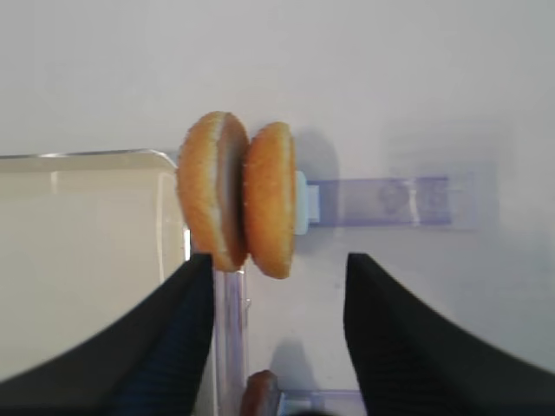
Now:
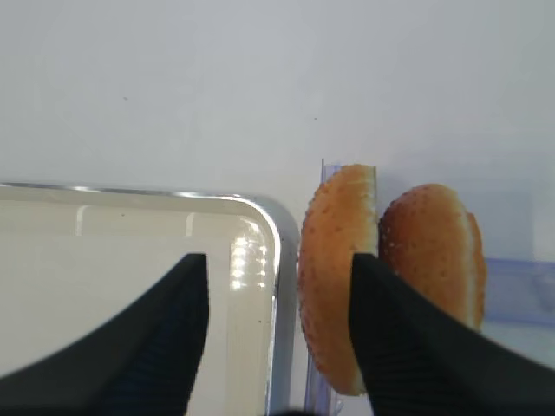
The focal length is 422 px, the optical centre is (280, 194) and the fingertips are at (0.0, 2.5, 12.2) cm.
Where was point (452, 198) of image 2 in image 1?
[281, 128]
